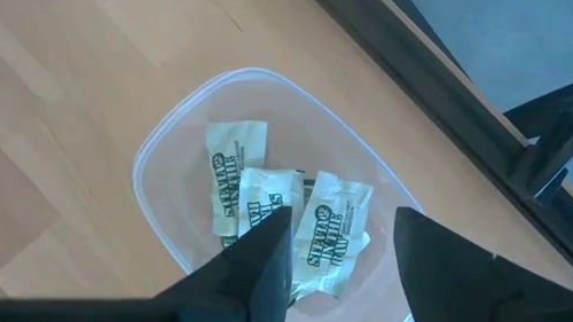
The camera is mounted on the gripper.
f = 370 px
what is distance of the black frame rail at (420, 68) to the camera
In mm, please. Depth: 208 mm.
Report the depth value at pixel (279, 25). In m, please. 0.225 m or so.
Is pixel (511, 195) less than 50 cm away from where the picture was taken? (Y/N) Y
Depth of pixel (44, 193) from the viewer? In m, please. Approximately 0.209 m.
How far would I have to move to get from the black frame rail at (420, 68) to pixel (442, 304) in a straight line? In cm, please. Around 16.3 cm, point to point.
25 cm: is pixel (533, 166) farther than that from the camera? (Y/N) N
